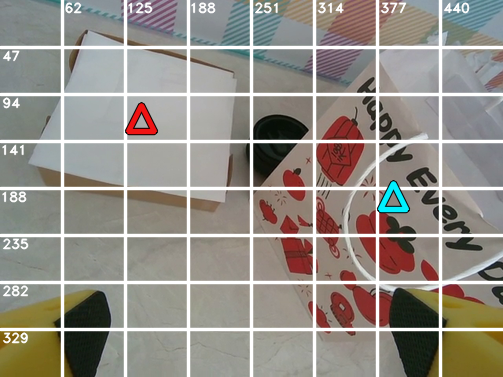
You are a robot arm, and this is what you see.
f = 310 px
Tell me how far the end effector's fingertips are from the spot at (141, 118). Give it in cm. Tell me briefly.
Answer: It's 32.7 cm.
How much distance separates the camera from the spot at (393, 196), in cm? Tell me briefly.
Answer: Estimated at 22.8 cm.
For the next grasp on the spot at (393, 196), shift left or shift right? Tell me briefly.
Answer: Confirmed: right.
